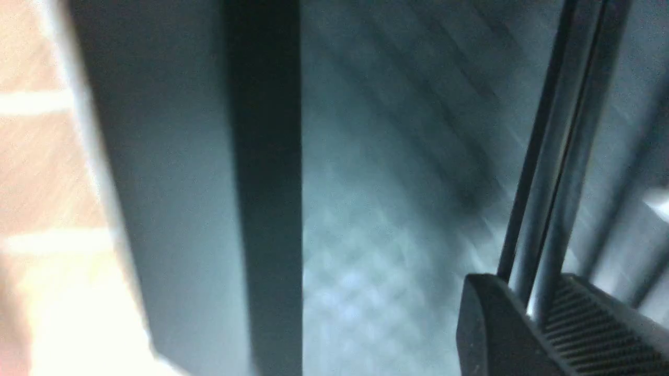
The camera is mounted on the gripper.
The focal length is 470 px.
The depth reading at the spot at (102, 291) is 5.5 in.
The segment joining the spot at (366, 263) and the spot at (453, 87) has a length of 2.2 in.
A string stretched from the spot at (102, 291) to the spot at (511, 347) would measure 4.5 in.
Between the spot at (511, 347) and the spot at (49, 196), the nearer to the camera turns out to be the spot at (511, 347).
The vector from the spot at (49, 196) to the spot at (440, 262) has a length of 4.4 in.
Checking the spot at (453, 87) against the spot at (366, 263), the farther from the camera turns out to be the spot at (366, 263).
